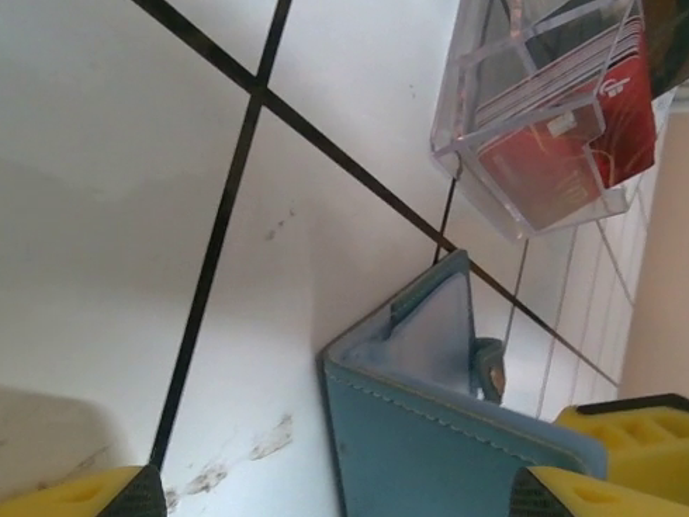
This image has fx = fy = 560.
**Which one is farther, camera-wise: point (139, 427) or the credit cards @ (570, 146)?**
The credit cards @ (570, 146)

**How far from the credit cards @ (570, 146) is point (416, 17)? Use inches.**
2.6 in

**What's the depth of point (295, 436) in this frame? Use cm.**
13.6 cm

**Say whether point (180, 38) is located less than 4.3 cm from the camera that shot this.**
No

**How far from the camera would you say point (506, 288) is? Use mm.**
264 mm

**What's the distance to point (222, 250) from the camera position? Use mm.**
109 mm

